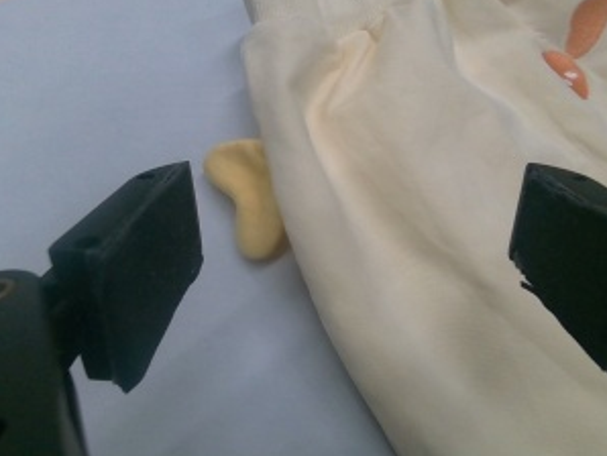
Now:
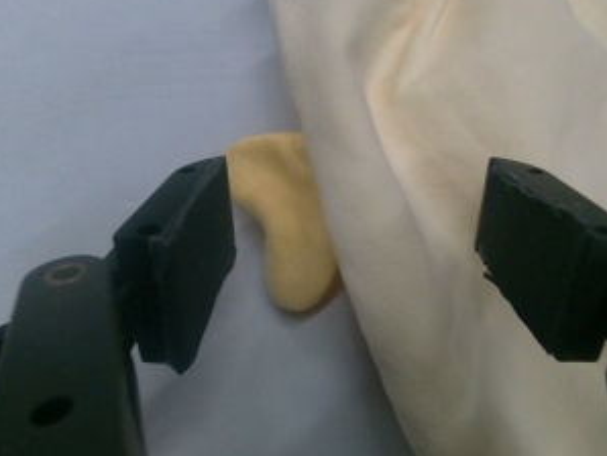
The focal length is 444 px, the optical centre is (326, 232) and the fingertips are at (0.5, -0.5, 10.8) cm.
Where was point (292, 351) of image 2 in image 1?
[255, 292]
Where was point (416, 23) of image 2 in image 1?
[345, 67]
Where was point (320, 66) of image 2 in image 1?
[271, 94]
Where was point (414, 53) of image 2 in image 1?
[340, 87]
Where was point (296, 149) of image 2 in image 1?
[257, 149]
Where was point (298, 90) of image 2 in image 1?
[258, 111]
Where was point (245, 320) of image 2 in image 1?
[221, 267]
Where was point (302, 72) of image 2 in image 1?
[260, 98]
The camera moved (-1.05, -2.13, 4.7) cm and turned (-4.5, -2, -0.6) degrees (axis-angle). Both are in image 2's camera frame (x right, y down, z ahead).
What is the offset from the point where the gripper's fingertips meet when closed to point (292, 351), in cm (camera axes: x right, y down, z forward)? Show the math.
Same point in image 1: (255, 292)
Lens distortion: small
Without the rotation = (255, 292) rotated by (4.5, 2, 0.6) degrees = (271, 256)
Shift in y = 256 - 351 = -95 px
Pixels from centre = 256 - 232 = 24 px
Depth = (focal length * move down - pixels from centre * move ahead) / shift = (444 * (-2.13) - 24 * 4.7) / (-95) = (-945.72 - 112.8) / (-95) = -1058.52 / (-95) = 11.1 cm
Right of the camera = (x - centre x) * depth / focal length = (292 - 326) * 11.1 / 444 = -0.8 cm
Down from the camera = (y - centre y) * depth / focal length = (351 - 232) * 11.1 / 444 = 3.0 cm
From the fingertips = (right, down, depth) - fingertips = (-0.8, 3.0, 11.1) - (0.5, -0.5, 10.8) = (-1.3, 3.5, 0.3) cm
Between the fingers? no
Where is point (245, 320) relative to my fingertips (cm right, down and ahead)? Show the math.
Same point in image 1: (221, 267)
Lens distortion: small
Without the rotation = (221, 267) rotated by (4.5, 2, 0.6) degrees = (237, 231)
Shift in y = 231 - 320 = -89 px
Pixels from centre = 231 - 232 = -1 px
Depth = (focal length * move down - pixels from centre * move ahead) / shift = (444 * (-2.13) - (-1) * 4.7) / (-89) = (-945.72 - (-4.7)) / (-89) = -941.02 / (-89) = 10.6 cm
Right of the camera = (x - centre x) * depth / focal length = (245 - 326) * 10.6 / 444 = -1.9 cm
Down from the camera = (y - centre y) * depth / focal length = (320 - 232) * 10.6 / 444 = 2.1 cm
From the fingertips = (right, down, depth) - fingertips = (-1.9, 2.1, 10.6) - (0.5, -0.5, 10.8) = (-2.4, 2.6, -0.2) cm
Between the fingers? no
